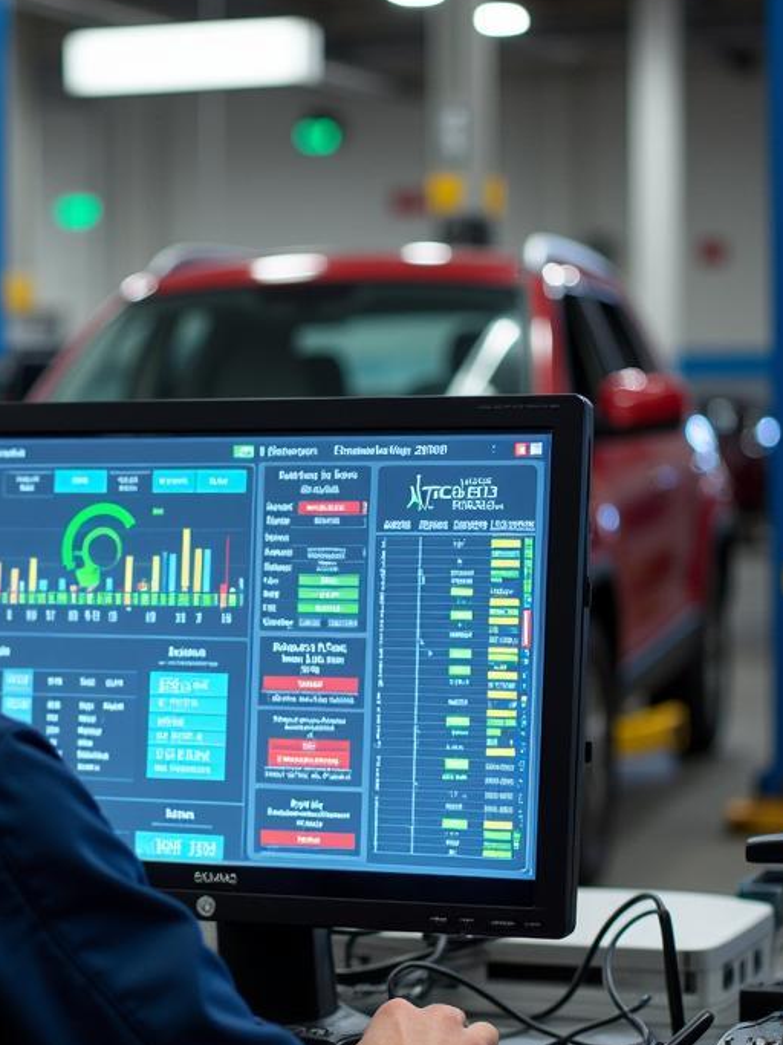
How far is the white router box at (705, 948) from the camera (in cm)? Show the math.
Endpoints: (486, 946), (774, 962)
Physical span ≈ 29.5 cm
Span in pixels = √((774 - 486)² + (962 - 946)²) = 288 px
Focal length ≈ 2330 px
Distance = focal length · physical span / span in pixels = 2330 · 29.5 / 288 = 238.7 cm
